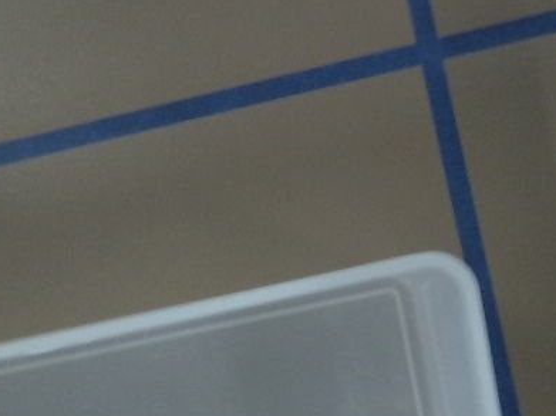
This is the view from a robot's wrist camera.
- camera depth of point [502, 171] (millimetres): 290
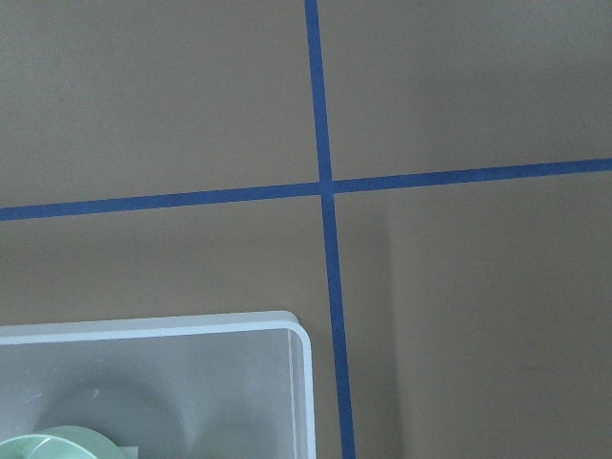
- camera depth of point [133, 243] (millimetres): 344
